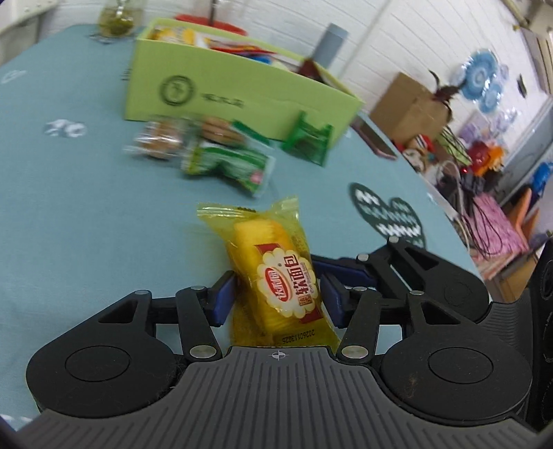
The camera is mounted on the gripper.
[request] depth of the spot at pixel 299,414
[reply] around 41mm
[request] I need to know: is the spot at pixel 369,70 nearer the camera than the spot at pixel 131,373 is? Answer yes or no.
[reply] no
[request] Tell me how far into the scene the spot at pixel 425,80 sits, measured from the camera.
[reply] around 849mm
[request] So how far away from us is the spot at pixel 423,337 in this picture?
[reply] around 61mm
[request] How far is the spot at pixel 415,135 from where the picture was taken?
[reply] around 873mm
[request] Can you tell how far the spot at pixel 98,51 is from the camera?
[reply] around 304mm
